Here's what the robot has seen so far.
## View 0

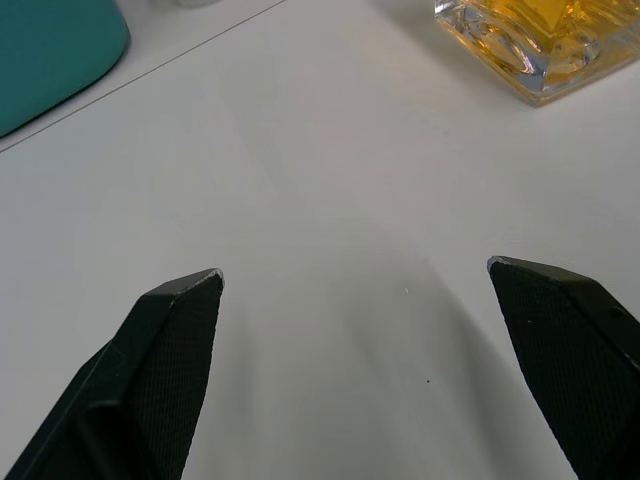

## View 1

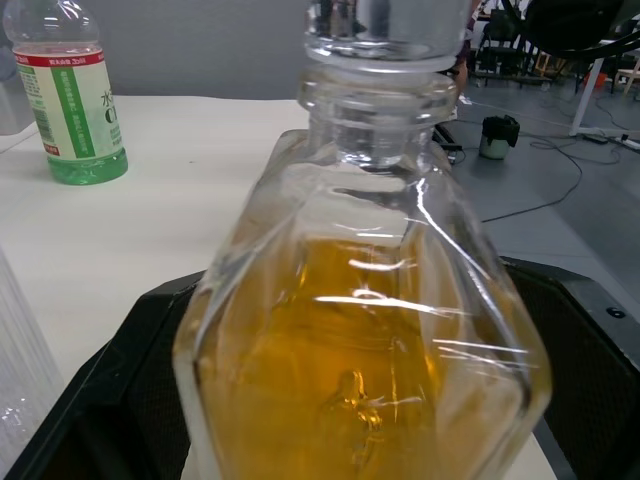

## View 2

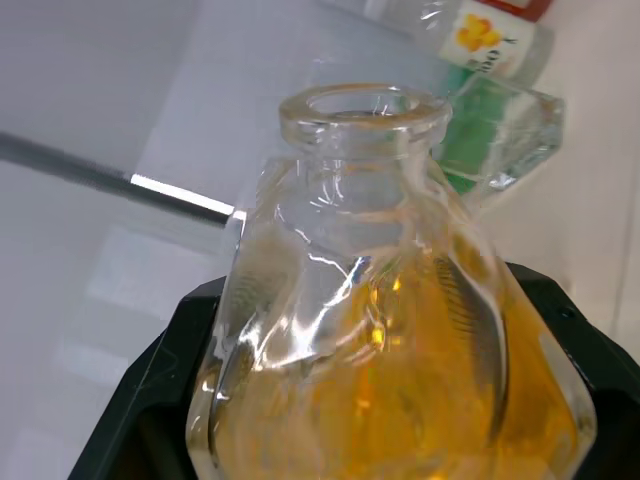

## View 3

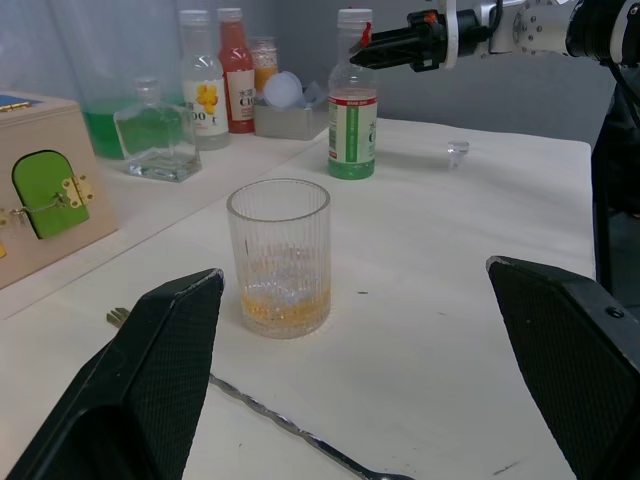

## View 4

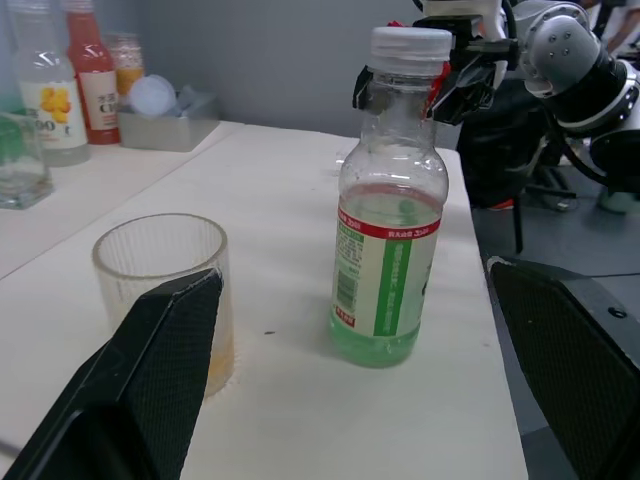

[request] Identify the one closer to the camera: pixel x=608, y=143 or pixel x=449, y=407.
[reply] That would be pixel x=449, y=407.
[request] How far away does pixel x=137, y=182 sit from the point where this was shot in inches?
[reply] 19.3 inches or so.
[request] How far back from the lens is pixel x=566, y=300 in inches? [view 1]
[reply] The depth is 2.8 inches.
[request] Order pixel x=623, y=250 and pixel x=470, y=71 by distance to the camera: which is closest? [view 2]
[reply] Pretty sure it's pixel x=623, y=250.
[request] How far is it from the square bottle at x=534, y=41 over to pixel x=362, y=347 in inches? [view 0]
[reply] Roughly 6.3 inches in a straight line.
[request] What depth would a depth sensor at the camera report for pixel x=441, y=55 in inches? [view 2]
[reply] Roughly 16.5 inches from the viewpoint.
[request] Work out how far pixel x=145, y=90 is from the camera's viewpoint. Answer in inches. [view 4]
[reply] About 21.4 inches from the camera.
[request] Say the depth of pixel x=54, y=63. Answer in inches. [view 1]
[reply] Pixel x=54, y=63 sits about 11.4 inches away.
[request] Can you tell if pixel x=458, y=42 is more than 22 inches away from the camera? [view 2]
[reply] No
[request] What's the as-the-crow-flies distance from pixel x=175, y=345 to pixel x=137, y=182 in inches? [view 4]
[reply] ~18.7 inches
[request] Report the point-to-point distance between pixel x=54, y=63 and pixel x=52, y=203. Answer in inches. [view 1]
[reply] My estimate is 4.1 inches.
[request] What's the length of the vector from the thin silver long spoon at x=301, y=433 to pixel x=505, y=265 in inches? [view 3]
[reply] About 6.6 inches apart.
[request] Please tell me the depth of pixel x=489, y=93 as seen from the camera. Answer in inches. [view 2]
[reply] It's roughly 13.0 inches from the lens.
